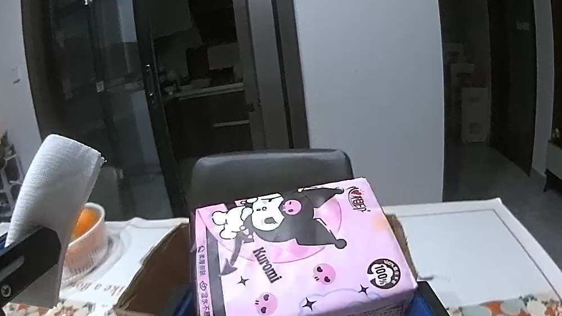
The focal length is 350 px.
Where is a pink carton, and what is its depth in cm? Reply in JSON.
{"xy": [311, 262], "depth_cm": 10.7}
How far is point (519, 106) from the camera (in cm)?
252.4
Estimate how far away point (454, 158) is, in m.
2.94
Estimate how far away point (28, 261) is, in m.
0.10
